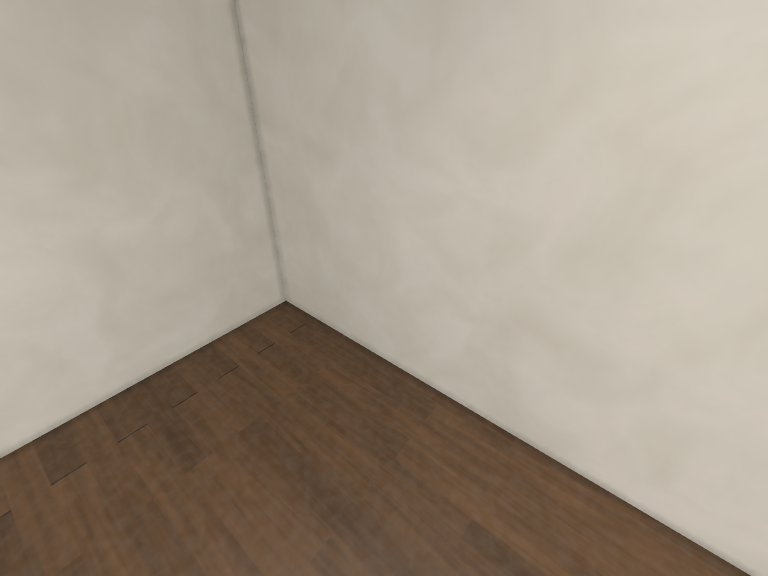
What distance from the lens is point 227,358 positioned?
1.990m

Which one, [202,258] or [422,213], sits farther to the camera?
[202,258]

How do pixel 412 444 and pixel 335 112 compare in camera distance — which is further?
pixel 412 444

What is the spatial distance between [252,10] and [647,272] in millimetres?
1831

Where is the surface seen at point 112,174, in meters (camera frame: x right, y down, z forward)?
(-1.119, -0.468, 1.434)

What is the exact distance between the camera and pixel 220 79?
5.327 ft

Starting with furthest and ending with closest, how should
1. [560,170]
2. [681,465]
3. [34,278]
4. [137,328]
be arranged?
[137,328]
[34,278]
[681,465]
[560,170]

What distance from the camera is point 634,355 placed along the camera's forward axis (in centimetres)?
111.6

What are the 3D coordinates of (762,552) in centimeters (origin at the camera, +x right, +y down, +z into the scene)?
(122.5, 85.6, 112.7)

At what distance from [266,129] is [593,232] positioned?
158.3 centimetres

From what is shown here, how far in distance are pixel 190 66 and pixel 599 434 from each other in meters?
2.257

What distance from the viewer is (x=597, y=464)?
1.386m

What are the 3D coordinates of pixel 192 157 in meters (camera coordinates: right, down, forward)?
(-0.907, -0.618, 1.650)

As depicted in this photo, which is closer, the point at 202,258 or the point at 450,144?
the point at 450,144

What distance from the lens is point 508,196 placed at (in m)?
1.152

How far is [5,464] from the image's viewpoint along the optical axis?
146.2cm

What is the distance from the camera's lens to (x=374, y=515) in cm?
132.2

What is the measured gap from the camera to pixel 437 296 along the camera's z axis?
1.541 meters

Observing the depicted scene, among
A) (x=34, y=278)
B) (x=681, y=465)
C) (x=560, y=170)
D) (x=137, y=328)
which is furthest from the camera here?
(x=137, y=328)

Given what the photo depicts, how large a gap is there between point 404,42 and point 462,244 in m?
0.712

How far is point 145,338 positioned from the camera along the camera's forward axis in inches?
70.20

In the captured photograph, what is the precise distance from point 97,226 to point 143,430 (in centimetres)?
93.0

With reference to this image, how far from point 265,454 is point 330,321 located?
877 mm
